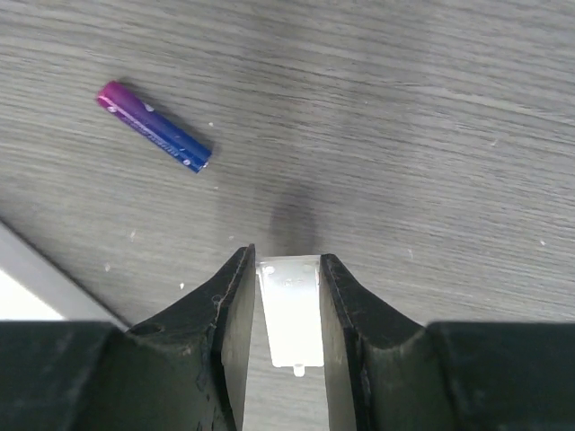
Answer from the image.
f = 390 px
Prompt: how much further back is the point at column 88, row 215 compared to the point at column 405, row 54
Options: 3.5 centimetres | 5.3 centimetres | 8.0 centimetres | 12.0 centimetres
Response: 3.5 centimetres

Prompt: Find the distance between the point at column 499, row 267 and the camera.
Options: 17.0 centimetres | 9.6 centimetres
Response: 17.0 centimetres

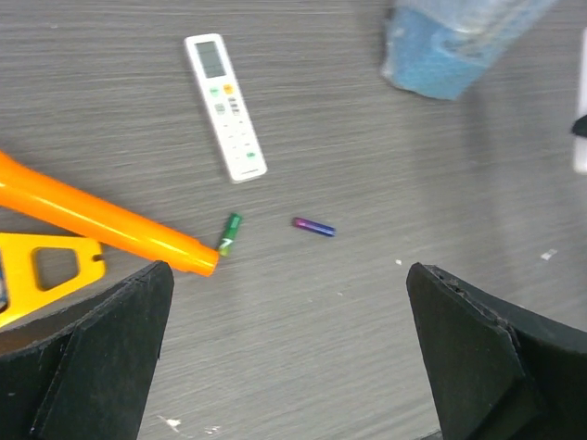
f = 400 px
Prompt: how much further back is the point at column 378, row 322 compared to the point at column 70, row 423
Options: 35.0 centimetres | 24.7 centimetres | 49.6 centimetres | 70.3 centimetres
Response: 35.0 centimetres

Prompt: Find the distance between the point at column 584, row 150 and the camera.
Options: 36.3 centimetres | 174.7 centimetres | 79.7 centimetres
Response: 36.3 centimetres

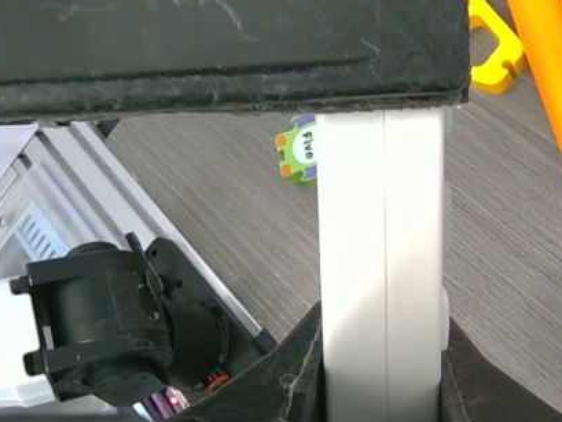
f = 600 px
Prompt: how much further back is the point at column 537, row 4 compared to the point at column 282, row 362
Options: 15.2 centimetres | 25.8 centimetres
Response: 25.8 centimetres

Prompt: Find the distance between the point at column 345, row 250 and the camera.
Options: 9.7 centimetres | 5.2 centimetres
Response: 9.7 centimetres

